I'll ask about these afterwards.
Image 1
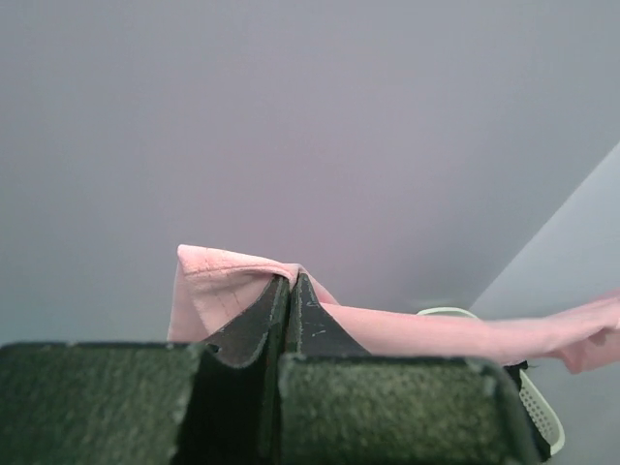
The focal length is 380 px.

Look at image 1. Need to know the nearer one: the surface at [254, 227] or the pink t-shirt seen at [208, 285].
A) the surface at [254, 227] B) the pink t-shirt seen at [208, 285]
B) the pink t-shirt seen at [208, 285]
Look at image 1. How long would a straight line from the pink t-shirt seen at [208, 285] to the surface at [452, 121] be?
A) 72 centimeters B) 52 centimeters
B) 52 centimeters
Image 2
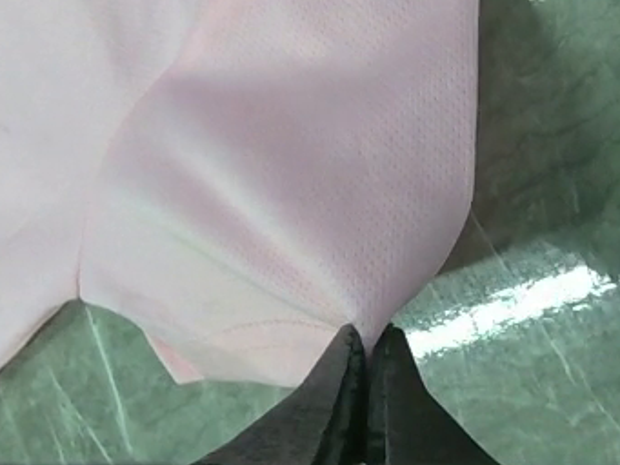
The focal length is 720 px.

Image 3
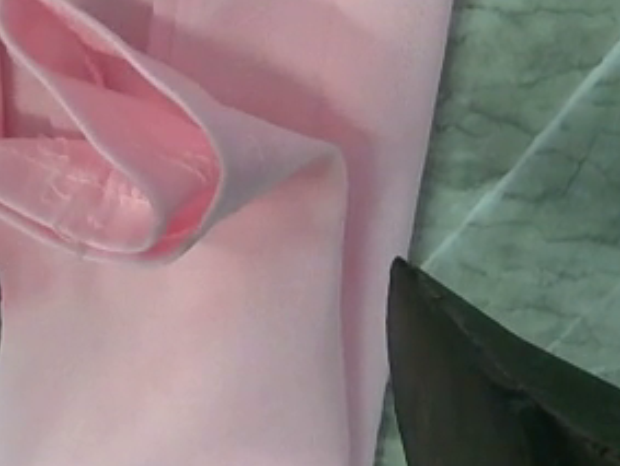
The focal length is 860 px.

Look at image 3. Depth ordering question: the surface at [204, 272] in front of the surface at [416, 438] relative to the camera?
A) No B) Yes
A) No
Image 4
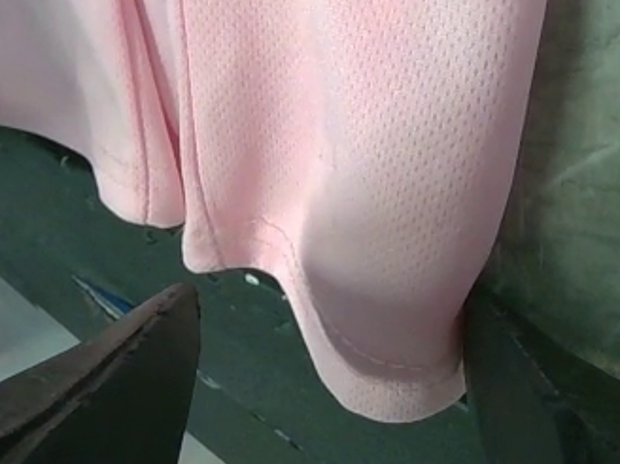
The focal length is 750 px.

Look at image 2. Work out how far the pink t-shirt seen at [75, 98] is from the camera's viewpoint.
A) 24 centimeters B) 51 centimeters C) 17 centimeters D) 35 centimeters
A) 24 centimeters
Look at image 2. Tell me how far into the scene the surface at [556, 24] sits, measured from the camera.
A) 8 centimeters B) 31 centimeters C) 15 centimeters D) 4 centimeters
C) 15 centimeters
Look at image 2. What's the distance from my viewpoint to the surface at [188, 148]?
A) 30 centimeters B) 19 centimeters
B) 19 centimeters
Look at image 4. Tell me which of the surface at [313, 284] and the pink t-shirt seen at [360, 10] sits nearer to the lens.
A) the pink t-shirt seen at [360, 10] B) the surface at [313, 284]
A) the pink t-shirt seen at [360, 10]
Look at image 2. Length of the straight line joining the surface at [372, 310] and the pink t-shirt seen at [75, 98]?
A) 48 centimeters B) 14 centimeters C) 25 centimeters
B) 14 centimeters
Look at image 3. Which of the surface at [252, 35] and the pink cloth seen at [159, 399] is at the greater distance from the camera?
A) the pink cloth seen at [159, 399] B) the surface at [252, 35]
A) the pink cloth seen at [159, 399]
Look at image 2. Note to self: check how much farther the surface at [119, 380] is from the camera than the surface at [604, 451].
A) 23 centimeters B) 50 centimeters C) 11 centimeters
C) 11 centimeters
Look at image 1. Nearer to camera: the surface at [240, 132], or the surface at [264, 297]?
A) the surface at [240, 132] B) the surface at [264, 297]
B) the surface at [264, 297]
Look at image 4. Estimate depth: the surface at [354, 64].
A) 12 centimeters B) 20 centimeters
A) 12 centimeters
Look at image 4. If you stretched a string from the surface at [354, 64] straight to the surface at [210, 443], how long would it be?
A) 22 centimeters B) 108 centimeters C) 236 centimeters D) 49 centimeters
A) 22 centimeters
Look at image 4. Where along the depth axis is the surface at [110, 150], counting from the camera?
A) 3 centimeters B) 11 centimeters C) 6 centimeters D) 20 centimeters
D) 20 centimeters
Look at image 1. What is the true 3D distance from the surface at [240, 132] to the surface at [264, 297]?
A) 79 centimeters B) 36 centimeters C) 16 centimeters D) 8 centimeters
B) 36 centimeters
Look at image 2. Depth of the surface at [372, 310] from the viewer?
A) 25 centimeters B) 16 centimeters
B) 16 centimeters
